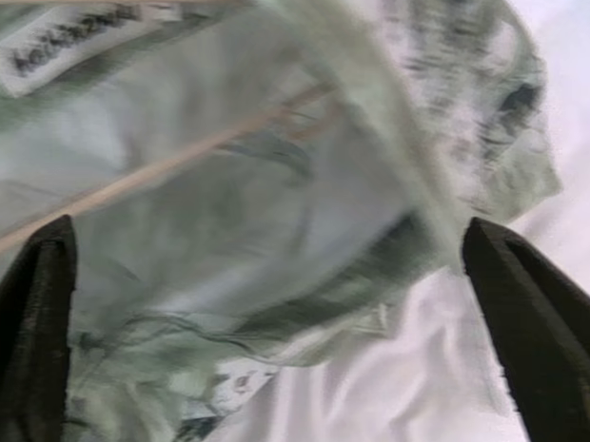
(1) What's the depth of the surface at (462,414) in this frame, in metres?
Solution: 0.436 metres
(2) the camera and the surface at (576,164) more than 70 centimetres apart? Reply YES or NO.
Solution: NO
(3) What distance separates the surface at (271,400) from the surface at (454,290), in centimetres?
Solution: 14.2 centimetres
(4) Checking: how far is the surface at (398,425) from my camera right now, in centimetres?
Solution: 43.2 centimetres
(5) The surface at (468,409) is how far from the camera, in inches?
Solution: 17.1 inches
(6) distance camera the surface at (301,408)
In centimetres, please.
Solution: 41.6 centimetres
